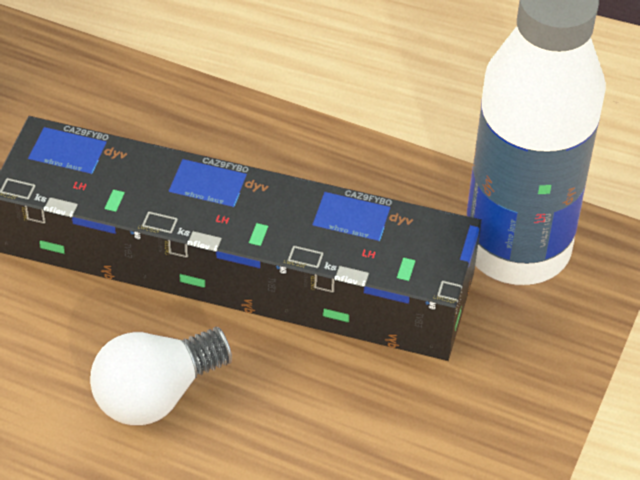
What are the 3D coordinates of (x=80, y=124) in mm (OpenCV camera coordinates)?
(-111, -54, 865)

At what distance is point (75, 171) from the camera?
2.609ft

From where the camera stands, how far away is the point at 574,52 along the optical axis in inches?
28.26

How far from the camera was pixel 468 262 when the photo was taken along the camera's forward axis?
770 millimetres

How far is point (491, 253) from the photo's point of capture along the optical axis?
0.803 metres

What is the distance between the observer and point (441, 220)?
0.783 metres

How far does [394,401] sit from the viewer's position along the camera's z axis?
77.3 centimetres

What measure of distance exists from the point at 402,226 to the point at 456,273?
0.107ft

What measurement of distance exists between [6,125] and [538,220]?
0.256m

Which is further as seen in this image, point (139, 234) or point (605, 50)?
point (605, 50)

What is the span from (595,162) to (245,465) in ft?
0.747

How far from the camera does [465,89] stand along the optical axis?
0.885 meters

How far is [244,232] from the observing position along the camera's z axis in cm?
77.7

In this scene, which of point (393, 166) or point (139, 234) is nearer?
point (139, 234)

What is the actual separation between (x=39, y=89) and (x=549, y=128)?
0.876 feet

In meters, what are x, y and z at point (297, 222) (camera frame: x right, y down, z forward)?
(-0.009, -0.007, 0.781)

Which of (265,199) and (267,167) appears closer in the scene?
(265,199)
